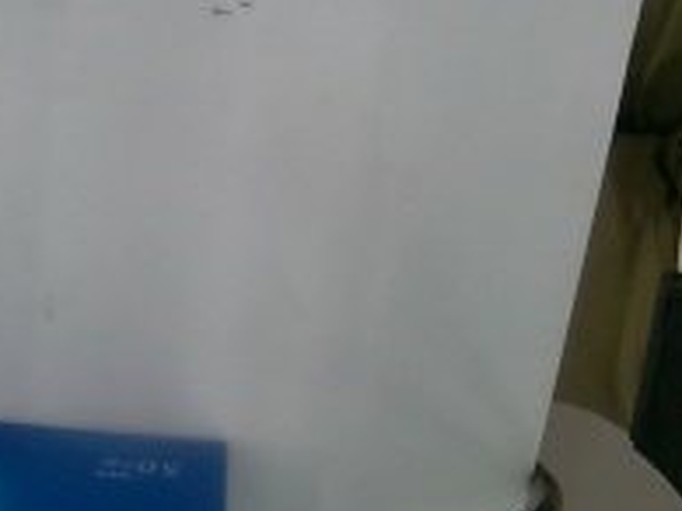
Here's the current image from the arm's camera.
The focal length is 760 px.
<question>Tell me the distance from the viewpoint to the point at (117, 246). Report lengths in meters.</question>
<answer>0.302</answer>
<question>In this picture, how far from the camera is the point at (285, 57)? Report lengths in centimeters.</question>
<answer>29.4</answer>
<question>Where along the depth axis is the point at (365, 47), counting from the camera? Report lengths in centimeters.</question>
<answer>29.8</answer>
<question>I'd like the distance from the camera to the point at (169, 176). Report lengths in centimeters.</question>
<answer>29.8</answer>
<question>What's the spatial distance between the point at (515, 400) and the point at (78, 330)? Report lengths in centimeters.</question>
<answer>19.0</answer>
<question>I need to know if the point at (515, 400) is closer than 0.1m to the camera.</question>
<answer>No.</answer>
